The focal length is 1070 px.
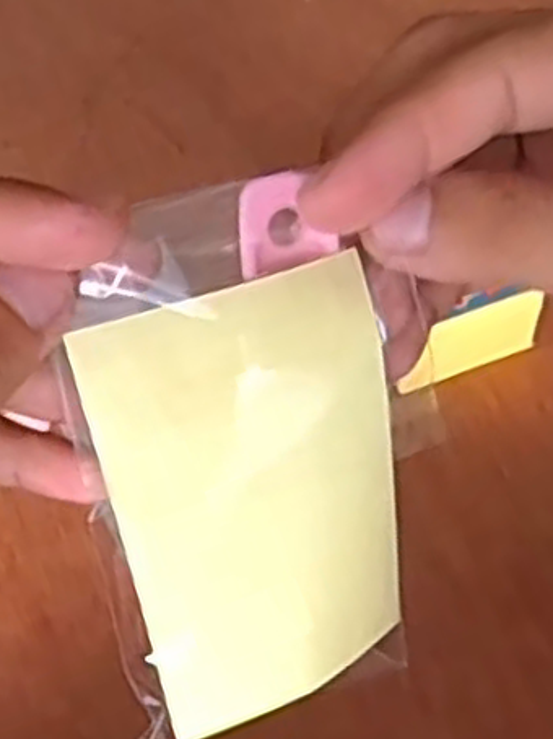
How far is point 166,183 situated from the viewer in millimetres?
499

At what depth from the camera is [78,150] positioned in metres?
0.51

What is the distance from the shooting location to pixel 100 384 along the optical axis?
194 millimetres

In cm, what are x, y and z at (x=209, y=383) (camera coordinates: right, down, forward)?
(-1.3, 0.3, 20.2)

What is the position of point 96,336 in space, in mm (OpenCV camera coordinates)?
(-33, -6, 193)

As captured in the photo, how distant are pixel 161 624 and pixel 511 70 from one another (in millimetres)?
121

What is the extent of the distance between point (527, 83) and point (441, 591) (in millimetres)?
220

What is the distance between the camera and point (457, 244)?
19.8 cm

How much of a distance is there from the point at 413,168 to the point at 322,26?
1.357 ft

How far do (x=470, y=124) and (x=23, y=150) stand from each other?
358 millimetres

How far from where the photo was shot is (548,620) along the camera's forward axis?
1.185 ft

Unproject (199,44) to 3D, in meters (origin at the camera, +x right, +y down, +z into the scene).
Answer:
(-0.041, -0.170, 0.563)

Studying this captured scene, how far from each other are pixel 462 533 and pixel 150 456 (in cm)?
20.8

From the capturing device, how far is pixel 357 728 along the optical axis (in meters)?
0.34

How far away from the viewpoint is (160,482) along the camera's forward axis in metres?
0.20

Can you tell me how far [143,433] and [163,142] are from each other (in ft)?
1.12

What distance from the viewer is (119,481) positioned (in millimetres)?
197

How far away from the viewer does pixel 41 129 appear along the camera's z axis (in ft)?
1.70
